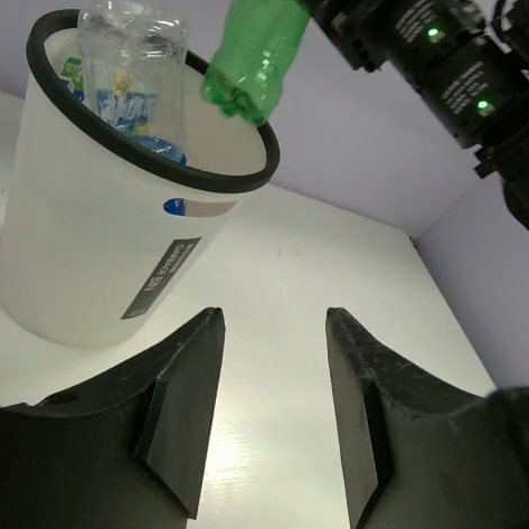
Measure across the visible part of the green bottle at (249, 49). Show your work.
True span ~ 5.4 cm
Edge pixels: (222, 40), (291, 64)
Span in pixels = sqrt((291 - 222)**2 + (64 - 40)**2) = 73 px
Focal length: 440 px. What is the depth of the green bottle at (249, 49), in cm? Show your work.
Depth = focal length * true span / span in pixels = 440 * 5.4 / 73 = 32.5 cm
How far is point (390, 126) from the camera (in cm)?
84.6
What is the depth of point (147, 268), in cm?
35.1
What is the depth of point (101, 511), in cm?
6.2
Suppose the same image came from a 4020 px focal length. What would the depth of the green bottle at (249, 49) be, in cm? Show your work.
Depth = focal length * true span / span in pixels = 4020 * 5.4 / 73 = 297.4 cm
